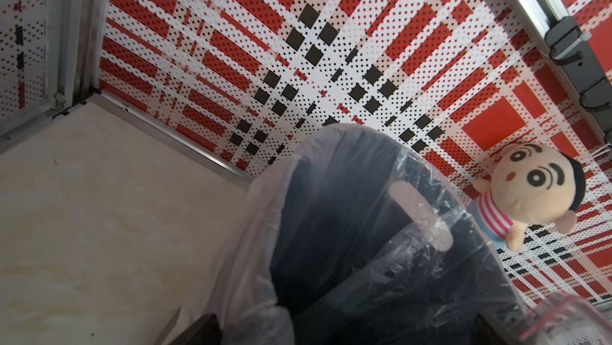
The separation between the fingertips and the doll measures 372 mm.
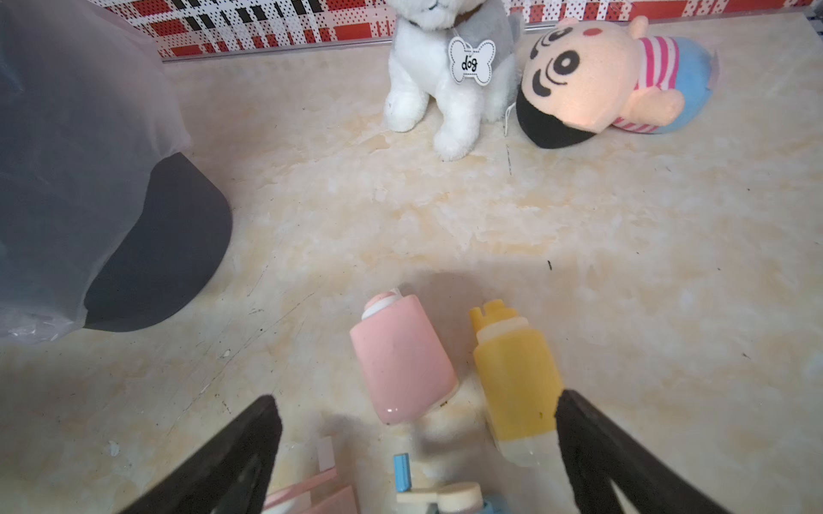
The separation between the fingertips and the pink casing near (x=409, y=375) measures 89 mm.
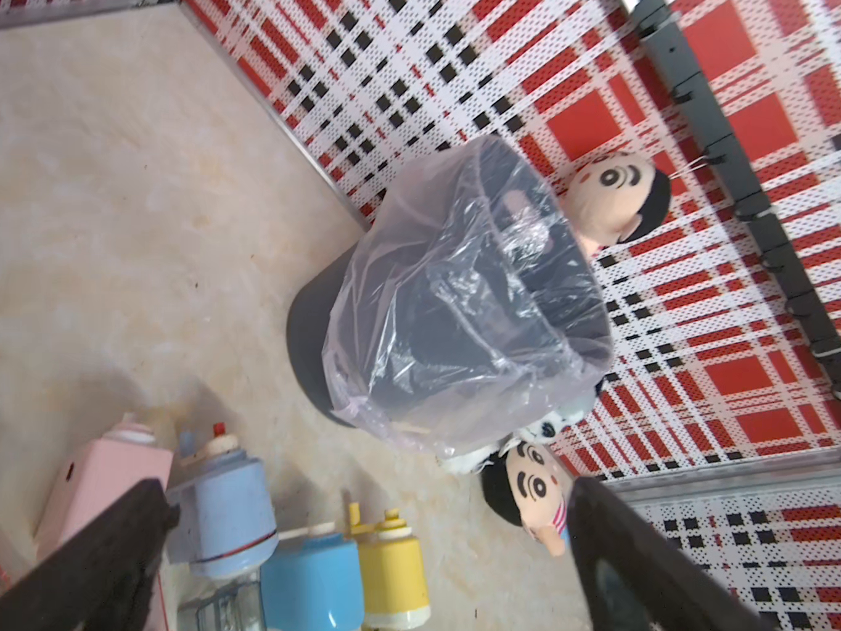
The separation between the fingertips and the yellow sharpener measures 359 mm.
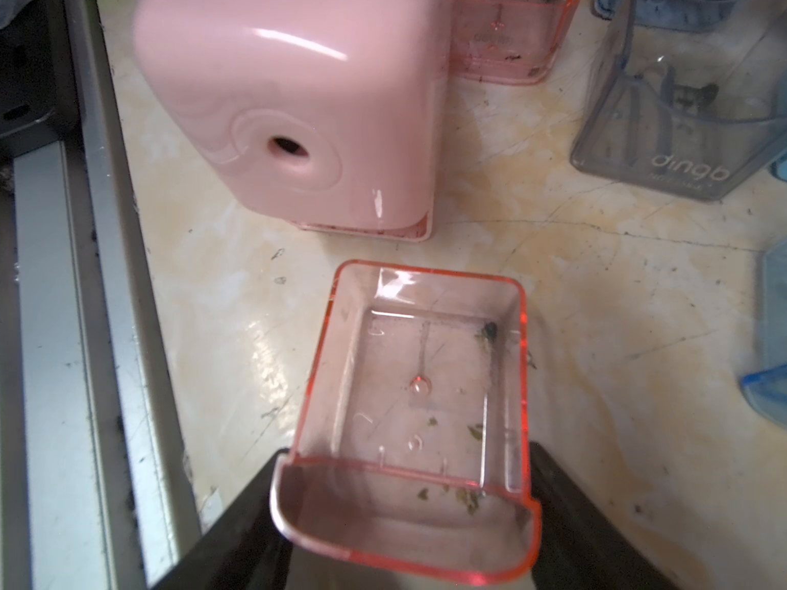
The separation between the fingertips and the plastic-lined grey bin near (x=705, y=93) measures 183 mm.
